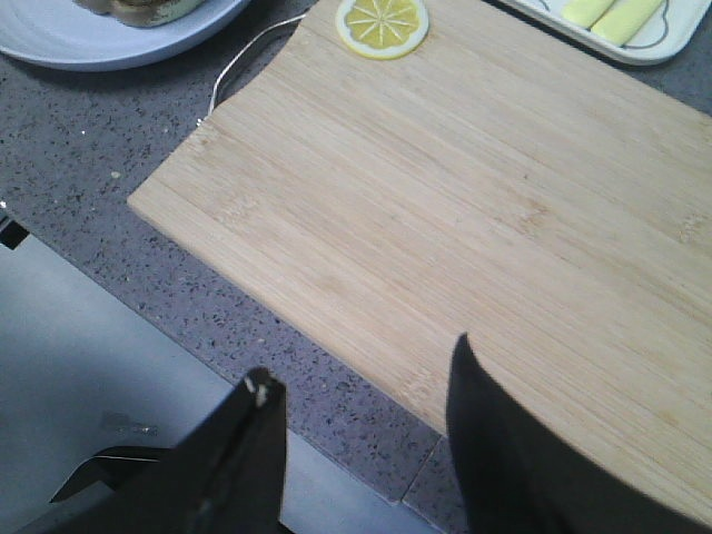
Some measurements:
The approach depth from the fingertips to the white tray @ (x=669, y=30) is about 0.294 m.
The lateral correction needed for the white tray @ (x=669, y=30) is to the right.
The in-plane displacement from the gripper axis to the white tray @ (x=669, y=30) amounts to 0.202 m right and 0.081 m up.
